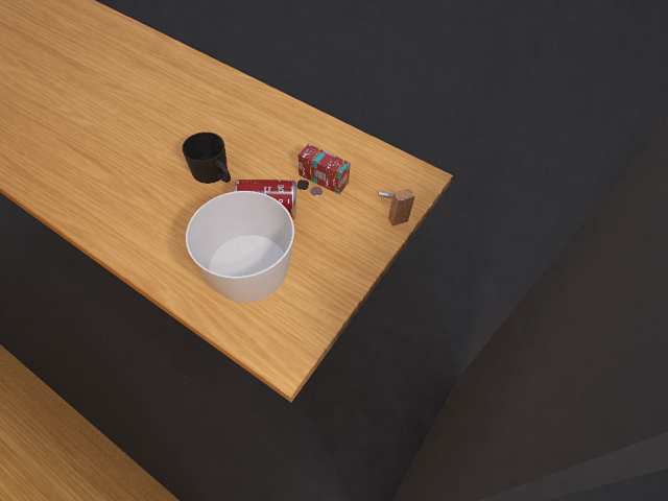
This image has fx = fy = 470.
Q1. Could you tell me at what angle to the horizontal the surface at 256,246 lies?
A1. 0 degrees

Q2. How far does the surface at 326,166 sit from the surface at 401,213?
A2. 0.169 metres

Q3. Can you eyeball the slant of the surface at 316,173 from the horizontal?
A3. 90 degrees

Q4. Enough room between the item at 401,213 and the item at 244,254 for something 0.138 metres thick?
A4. yes

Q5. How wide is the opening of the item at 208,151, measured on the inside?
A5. 0.076 metres

